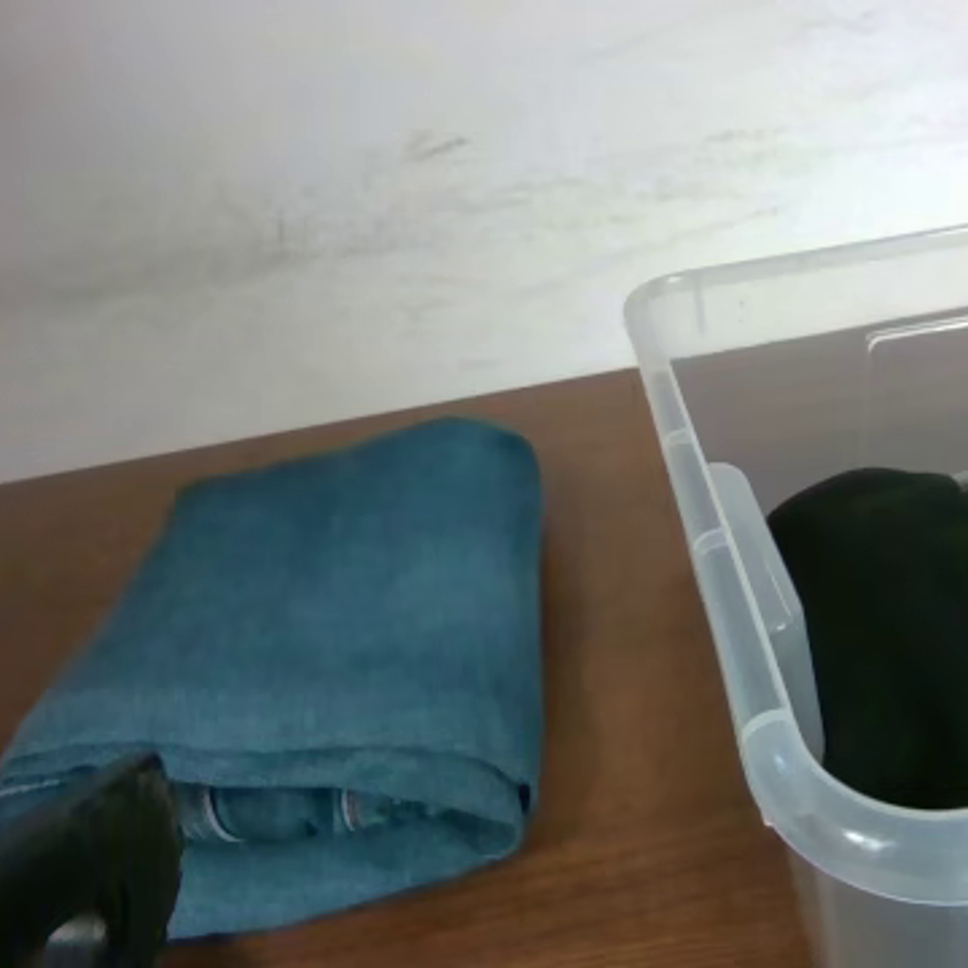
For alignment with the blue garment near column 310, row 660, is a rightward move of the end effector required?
No
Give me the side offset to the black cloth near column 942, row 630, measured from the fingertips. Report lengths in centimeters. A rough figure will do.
Right: 10 centimeters
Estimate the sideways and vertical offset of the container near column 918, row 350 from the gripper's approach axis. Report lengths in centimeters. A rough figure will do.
Right: 13 centimeters; down: 4 centimeters
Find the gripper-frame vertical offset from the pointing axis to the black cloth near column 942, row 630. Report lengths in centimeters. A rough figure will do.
Down: 7 centimeters
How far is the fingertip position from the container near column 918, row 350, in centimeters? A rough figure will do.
32 centimeters
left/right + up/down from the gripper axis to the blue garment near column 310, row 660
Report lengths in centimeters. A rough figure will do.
Left: 11 centimeters; down: 12 centimeters
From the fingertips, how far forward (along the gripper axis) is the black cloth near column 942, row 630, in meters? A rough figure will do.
0.13 meters
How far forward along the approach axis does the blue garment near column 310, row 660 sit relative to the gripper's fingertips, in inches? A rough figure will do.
7 inches
